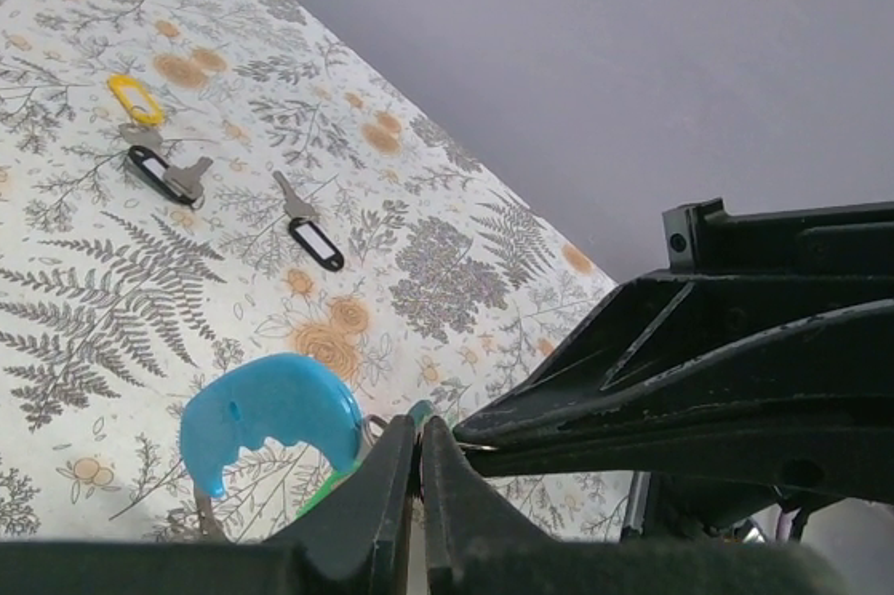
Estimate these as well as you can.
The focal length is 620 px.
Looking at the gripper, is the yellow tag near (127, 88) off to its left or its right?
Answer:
left
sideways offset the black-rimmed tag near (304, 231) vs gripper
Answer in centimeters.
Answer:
left by 8.3 cm
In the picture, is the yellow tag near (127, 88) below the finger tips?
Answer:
no
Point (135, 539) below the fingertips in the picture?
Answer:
yes
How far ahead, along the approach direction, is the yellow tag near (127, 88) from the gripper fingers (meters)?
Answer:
0.328 m
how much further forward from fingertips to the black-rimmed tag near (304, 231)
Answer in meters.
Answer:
0.260 m
